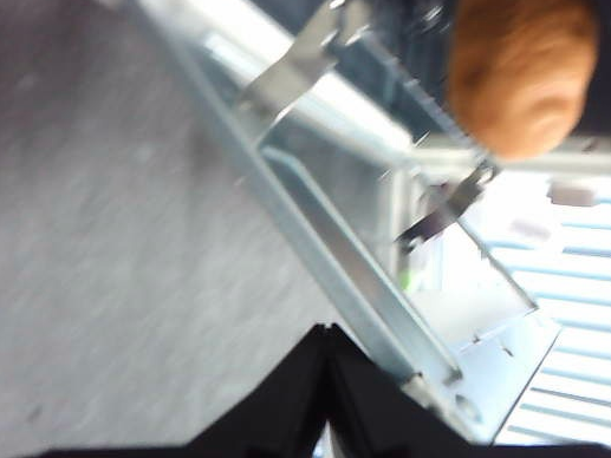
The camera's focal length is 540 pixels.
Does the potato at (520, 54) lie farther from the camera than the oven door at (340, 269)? yes
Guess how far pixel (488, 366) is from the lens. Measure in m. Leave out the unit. 0.245
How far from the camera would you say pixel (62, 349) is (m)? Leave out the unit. 0.207
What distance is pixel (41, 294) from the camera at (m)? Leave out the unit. 0.198
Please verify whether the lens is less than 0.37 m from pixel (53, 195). yes
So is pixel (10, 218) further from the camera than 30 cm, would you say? no
